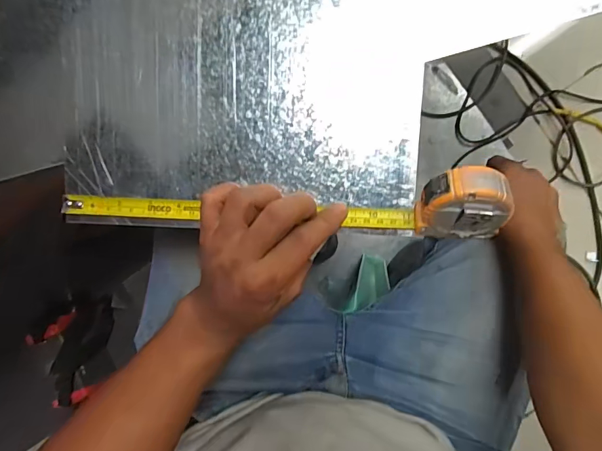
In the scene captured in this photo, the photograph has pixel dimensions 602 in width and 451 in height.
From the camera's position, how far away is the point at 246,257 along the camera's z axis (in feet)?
0.876

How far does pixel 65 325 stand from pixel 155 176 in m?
0.884

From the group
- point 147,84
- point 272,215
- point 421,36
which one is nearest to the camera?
point 272,215

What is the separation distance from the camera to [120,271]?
1084mm

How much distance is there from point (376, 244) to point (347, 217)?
2.268 ft

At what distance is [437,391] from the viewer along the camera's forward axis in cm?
44.0

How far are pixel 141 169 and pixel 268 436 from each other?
0.249 metres

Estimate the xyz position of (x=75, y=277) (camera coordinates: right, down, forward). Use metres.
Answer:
(-0.595, 0.138, 1.030)

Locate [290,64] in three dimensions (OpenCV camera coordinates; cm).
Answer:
(-0.8, -12.2, 29.5)

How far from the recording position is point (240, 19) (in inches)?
11.63

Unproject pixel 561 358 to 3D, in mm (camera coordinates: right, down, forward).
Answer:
(222, 114, 332)

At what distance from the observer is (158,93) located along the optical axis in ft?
1.022

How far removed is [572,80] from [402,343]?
814 mm

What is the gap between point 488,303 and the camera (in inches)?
17.89

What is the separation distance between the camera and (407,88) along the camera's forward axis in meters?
0.286

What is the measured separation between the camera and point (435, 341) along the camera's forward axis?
456 mm

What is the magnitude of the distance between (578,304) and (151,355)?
0.378m

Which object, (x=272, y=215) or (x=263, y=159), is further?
(x=263, y=159)

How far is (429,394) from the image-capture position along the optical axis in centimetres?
43.9

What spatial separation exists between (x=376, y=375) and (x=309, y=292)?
529 millimetres

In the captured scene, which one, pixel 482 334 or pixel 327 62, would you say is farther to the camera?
pixel 482 334

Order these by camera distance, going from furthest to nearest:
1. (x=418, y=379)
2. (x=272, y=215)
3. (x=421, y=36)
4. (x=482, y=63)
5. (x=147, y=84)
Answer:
(x=482, y=63)
(x=418, y=379)
(x=147, y=84)
(x=421, y=36)
(x=272, y=215)

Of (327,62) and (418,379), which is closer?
(327,62)
